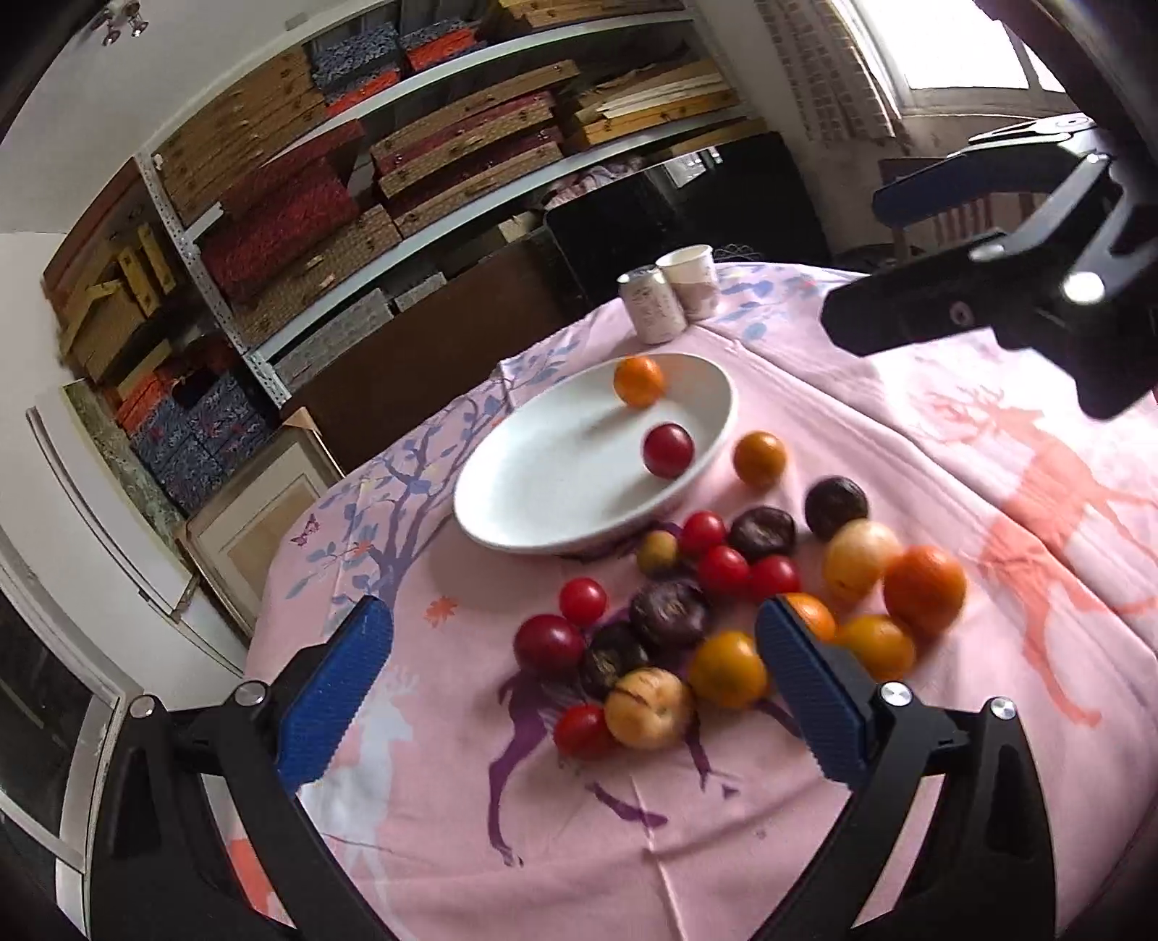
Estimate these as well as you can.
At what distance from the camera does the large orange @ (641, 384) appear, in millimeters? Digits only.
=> 404
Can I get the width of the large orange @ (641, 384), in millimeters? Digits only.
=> 47
